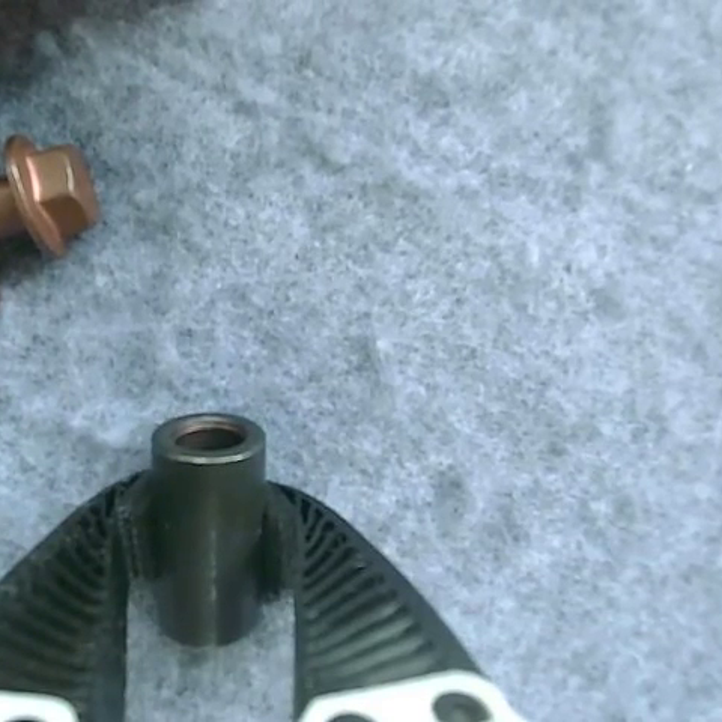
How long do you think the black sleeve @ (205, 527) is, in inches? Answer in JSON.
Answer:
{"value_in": 1.5}
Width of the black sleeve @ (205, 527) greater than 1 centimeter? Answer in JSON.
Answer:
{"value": true}
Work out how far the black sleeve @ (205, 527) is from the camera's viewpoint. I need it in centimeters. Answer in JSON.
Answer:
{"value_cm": 10.5}
